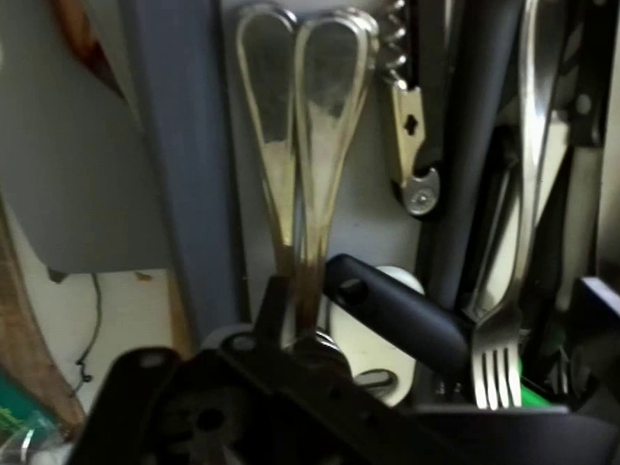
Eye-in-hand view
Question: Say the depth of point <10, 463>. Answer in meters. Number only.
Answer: 0.255

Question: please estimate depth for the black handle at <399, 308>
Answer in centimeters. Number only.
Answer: 22.5

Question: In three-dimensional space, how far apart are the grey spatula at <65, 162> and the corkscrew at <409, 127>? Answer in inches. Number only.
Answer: 5.0

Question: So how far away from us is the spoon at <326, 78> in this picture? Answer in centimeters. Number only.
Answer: 17.9

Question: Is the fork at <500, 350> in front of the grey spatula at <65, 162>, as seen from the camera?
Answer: no

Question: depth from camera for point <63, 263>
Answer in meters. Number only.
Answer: 0.213

